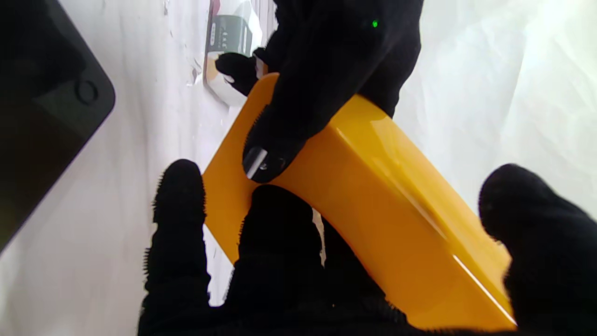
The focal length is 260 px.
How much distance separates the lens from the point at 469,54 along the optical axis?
67.3 cm

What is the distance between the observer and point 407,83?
66.5 centimetres

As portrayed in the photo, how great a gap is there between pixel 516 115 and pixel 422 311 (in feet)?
2.385

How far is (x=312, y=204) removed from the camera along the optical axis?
0.097m

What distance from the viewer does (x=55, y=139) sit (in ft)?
0.357

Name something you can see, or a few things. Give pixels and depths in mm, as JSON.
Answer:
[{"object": "tissue pack", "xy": [228, 37], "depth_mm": 289}, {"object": "box", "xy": [373, 196], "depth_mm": 88}]

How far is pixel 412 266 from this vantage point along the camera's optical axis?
90 mm

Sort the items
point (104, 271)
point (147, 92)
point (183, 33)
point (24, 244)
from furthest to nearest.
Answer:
1. point (183, 33)
2. point (147, 92)
3. point (104, 271)
4. point (24, 244)

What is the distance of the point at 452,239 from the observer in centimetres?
8.6

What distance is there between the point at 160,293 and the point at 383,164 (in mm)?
79

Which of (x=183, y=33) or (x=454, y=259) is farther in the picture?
(x=183, y=33)

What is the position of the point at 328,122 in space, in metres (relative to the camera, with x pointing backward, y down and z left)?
(-0.089, -0.016, -0.011)

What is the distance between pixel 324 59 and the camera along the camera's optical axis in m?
0.083

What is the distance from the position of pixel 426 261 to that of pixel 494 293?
2.3 cm

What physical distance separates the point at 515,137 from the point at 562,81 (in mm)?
212

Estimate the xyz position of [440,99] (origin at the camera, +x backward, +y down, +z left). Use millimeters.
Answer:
(-640, -176, -362)

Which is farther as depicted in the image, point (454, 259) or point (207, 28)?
point (207, 28)

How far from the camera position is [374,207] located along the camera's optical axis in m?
0.089
